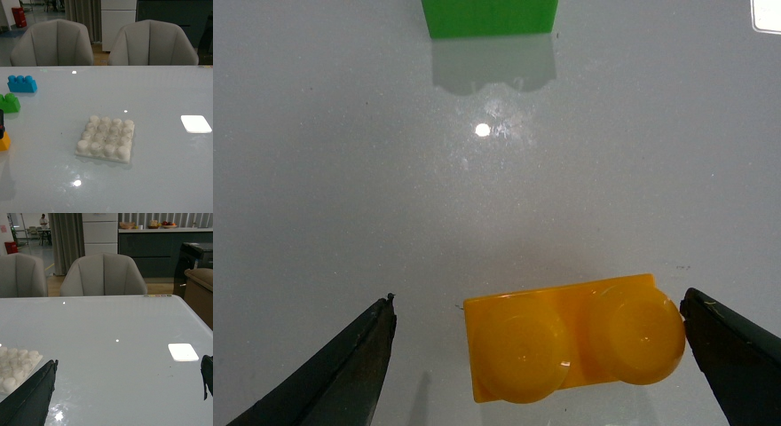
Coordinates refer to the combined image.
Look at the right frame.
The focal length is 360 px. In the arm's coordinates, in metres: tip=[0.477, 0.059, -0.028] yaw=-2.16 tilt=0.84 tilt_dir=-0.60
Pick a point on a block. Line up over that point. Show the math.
Block: pixel (572, 337)
Going straight down, the gripper lands at: (528, 292)
Error right in the picture ≈ 0.013 m
Error up in the picture ≈ -0.013 m
Picture right, in the arm's axes = (cos(yaw), sin(yaw)) = (cos(-2.16), sin(-2.16)) = (-0.556, -0.831)
Picture up, in the arm's axes = (-sin(yaw), cos(yaw)) = (0.831, -0.556)
Move = error right · picture right + error up · picture up = 0.013 · (-0.556, -0.831) + (-0.013) · (0.831, -0.556) = (-0.018, -0.004) m
Goal = tip + move = (0.477, 0.059) + (-0.018, -0.004) = (0.459, 0.055) m
Distance to move = √((-0.018)² + (-0.004)²) = 0.018 m
Lined up already (within 0.02 m)? 0.018 < 0.02, so yes
